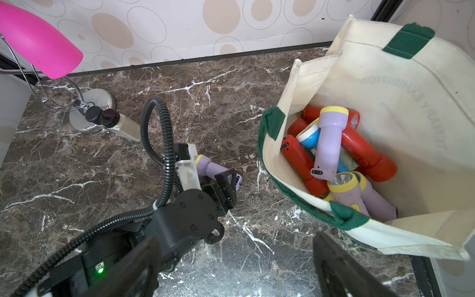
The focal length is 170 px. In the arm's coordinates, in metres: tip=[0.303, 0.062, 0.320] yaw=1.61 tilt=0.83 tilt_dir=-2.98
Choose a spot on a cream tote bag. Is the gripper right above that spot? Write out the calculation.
Cream tote bag: pixel (385, 77)
Going straight down, the gripper lands at: (255, 221)
Gap right in the picture ≈ 0.226 m
Gap up in the picture ≈ 0.212 m
Picture right, in the arm's axes = (cos(yaw), sin(yaw)) = (cos(1.61), sin(1.61)) = (-0.039, 0.999)
Picture up, in the arm's axes = (-sin(yaw), cos(yaw)) = (-0.999, -0.039)
Move = gap right * picture right + gap up * picture up = 0.226 * (-0.039, 0.999) + 0.212 * (-0.999, -0.039) = (-0.221, 0.218) m
Target = tip + move = (0.303, 0.062) + (-0.221, 0.218) = (0.082, 0.280) m
Length of the move = sqrt((-0.221)^2 + 0.218^2) = 0.310 m
Lined up (within 0.02 m)? 0.310 >= 0.02, so no
